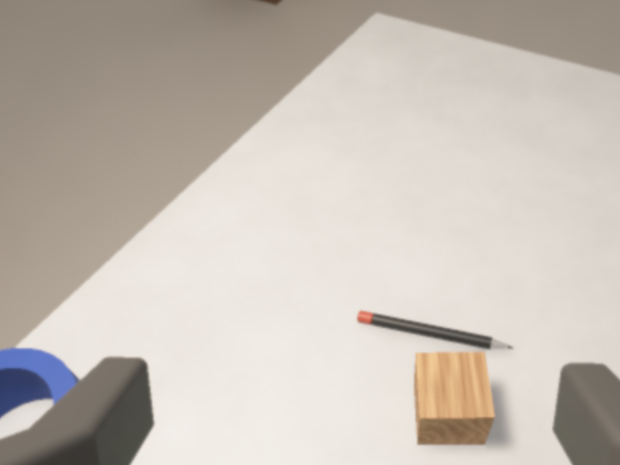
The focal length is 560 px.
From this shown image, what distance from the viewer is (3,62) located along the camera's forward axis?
2.324 meters

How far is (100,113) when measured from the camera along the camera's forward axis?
203.6cm

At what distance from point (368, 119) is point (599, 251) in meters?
0.261

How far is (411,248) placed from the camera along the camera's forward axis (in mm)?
465

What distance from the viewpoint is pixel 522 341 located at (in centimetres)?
39.6

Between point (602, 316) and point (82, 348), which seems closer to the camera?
point (602, 316)

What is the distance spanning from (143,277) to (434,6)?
215.6 centimetres

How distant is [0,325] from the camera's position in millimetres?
1471

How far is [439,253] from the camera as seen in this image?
0.458 m

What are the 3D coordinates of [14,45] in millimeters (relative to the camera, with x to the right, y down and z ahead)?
(-1176, -746, 2404)

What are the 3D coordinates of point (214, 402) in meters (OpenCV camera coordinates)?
(-0.066, 0.119, 0.394)

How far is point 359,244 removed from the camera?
474 millimetres

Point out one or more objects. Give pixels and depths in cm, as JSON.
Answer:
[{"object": "block", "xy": [453, 398], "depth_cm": 32.9}, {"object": "pen", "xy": [431, 331], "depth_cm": 40.0}]

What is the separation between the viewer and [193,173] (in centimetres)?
177.8

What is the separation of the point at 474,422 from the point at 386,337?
10.2 centimetres

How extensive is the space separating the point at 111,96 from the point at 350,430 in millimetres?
1975
